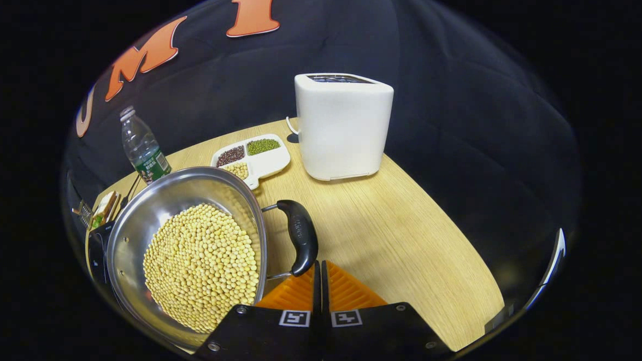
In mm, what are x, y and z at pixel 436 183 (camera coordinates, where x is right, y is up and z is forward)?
(449, -9, 572)

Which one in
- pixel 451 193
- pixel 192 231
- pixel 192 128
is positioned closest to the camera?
pixel 192 231

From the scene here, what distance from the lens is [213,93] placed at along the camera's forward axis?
38.8cm

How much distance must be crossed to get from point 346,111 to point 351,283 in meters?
0.182

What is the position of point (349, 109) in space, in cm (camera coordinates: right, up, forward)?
(3.2, 8.8, 17.6)

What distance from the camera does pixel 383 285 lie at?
0.135m

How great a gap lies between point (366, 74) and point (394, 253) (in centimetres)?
60.9

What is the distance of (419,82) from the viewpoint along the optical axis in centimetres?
43.0

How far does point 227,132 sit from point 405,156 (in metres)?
0.655

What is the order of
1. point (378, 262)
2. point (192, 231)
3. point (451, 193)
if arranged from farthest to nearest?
point (451, 193) → point (192, 231) → point (378, 262)

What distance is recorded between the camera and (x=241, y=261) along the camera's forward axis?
156mm

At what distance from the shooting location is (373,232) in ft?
0.610

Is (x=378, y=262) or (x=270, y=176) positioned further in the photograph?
(x=270, y=176)

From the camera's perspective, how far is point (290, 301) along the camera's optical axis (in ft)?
0.254

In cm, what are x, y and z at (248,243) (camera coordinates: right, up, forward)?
(-8.1, -8.0, 17.2)

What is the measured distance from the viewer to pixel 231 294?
4.95 inches

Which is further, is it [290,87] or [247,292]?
[290,87]

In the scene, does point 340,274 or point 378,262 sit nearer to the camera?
point 340,274

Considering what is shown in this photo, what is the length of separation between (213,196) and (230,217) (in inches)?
1.66

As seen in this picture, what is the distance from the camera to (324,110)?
0.176 m

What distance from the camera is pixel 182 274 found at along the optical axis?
13.0cm

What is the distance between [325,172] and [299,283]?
0.535 ft

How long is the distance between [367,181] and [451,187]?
498mm
